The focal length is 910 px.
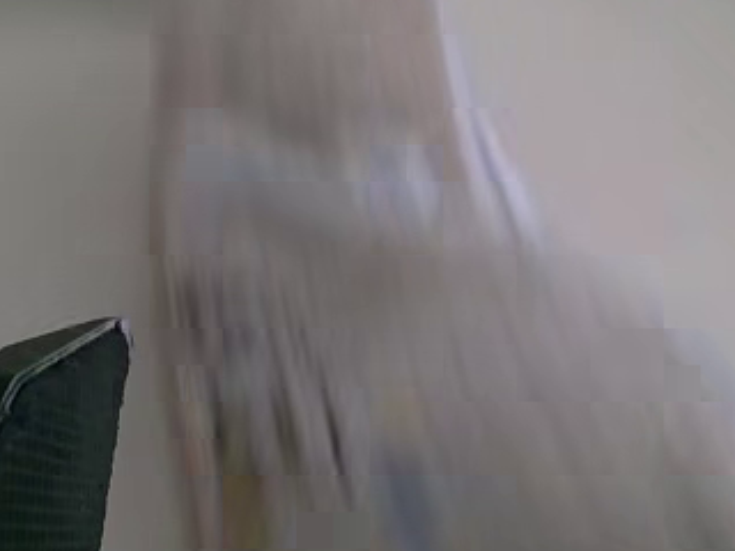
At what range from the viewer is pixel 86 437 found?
0.088 m

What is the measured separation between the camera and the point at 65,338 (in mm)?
91

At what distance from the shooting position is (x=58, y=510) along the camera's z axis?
7.9 centimetres

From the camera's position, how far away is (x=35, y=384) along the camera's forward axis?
0.076 m
